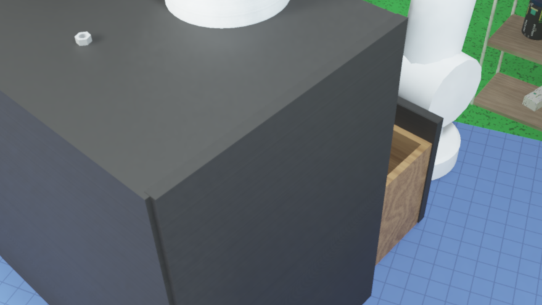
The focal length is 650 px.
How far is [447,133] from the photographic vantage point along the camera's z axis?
0.851 meters

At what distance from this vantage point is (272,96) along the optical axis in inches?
16.24

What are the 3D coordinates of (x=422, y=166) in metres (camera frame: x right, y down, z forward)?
(0.162, 0.015, 0.697)

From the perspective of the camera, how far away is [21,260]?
68.6cm

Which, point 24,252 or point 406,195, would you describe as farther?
point 406,195

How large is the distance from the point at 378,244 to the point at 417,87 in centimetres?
18.5

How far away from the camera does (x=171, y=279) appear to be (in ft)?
1.310

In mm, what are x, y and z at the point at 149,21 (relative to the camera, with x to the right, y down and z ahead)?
(-90, -96, 482)

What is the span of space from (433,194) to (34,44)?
20.94 inches

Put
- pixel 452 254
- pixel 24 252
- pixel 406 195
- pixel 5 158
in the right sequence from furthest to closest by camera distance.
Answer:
pixel 452 254 → pixel 406 195 → pixel 24 252 → pixel 5 158

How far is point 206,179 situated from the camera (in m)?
0.377

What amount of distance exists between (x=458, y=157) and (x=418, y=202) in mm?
157

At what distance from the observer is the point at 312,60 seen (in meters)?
0.440

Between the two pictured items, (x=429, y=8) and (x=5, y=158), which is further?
(x=429, y=8)

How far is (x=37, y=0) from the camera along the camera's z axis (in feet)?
1.669

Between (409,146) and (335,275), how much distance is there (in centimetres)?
17.9

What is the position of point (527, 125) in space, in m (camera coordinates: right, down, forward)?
(0.790, -0.083, 2.007)

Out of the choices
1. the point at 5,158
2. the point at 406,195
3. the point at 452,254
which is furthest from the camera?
the point at 452,254

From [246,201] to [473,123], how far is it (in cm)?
173.0

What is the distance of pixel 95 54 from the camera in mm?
452

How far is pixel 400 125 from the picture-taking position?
2.313 feet

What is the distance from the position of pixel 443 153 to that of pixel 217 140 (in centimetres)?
50.6

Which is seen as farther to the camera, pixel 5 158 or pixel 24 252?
pixel 24 252
